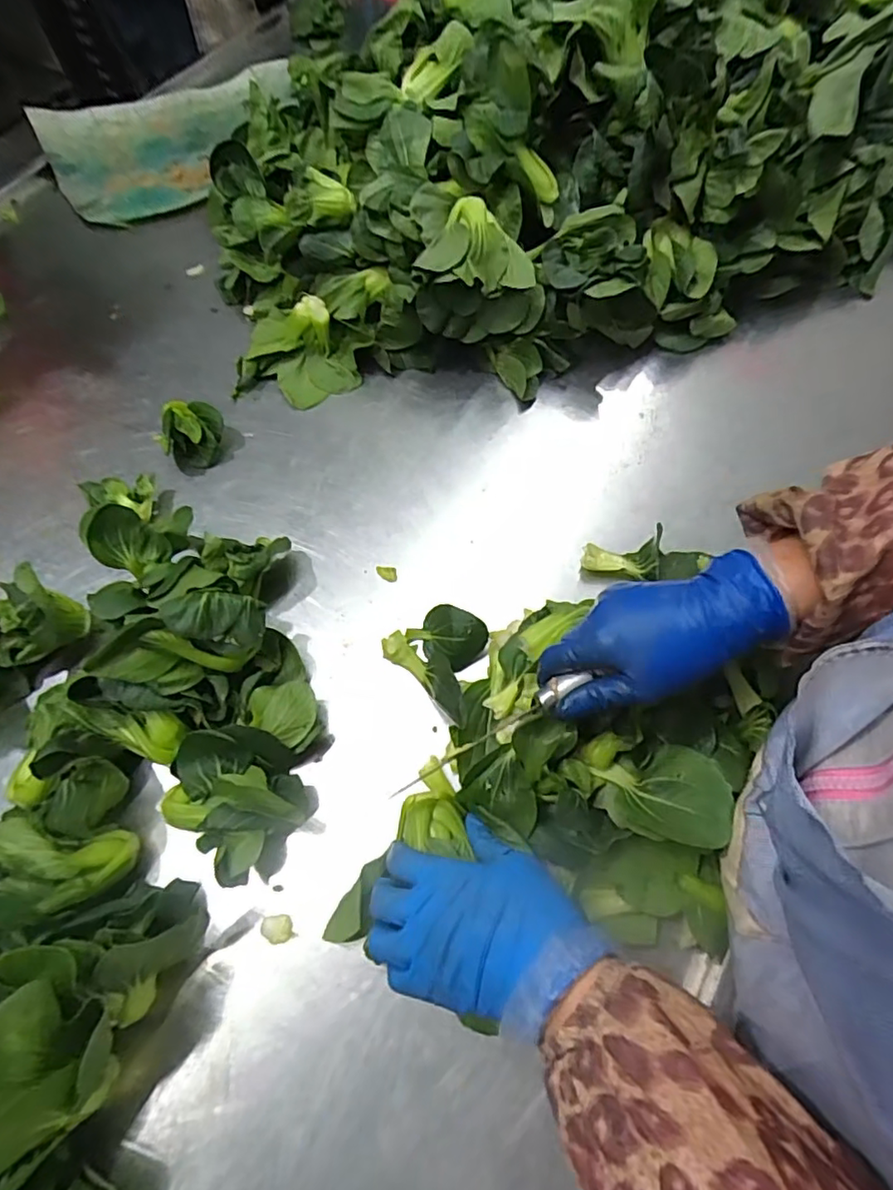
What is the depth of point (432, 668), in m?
0.436
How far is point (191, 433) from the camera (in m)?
0.526
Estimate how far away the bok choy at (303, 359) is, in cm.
57.8
